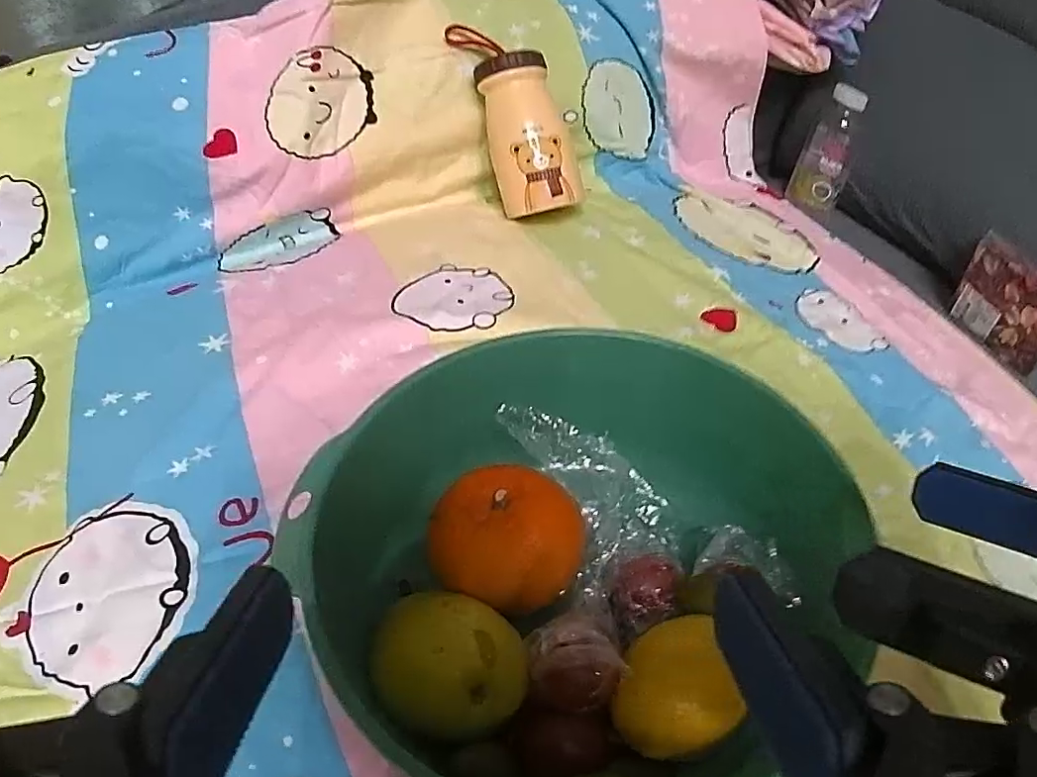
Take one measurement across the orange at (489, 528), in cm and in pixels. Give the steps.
Real size ≈ 6.4 cm
Endpoints: (433, 506), (581, 565)
Size in pixels = √((581 - 433)² + (565 - 506)²) = 159 px
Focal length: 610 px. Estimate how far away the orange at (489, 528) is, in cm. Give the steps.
Depth = focal length × real size / size in pixels = 610 × 6.4 / 159 = 24.6 cm
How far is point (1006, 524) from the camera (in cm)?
13.0
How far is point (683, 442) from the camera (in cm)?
27.3
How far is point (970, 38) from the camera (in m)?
0.501
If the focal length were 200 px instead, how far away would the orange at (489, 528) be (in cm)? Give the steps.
Depth = focal length × real size / size in pixels = 200 × 6.4 / 159 = 8.1 cm
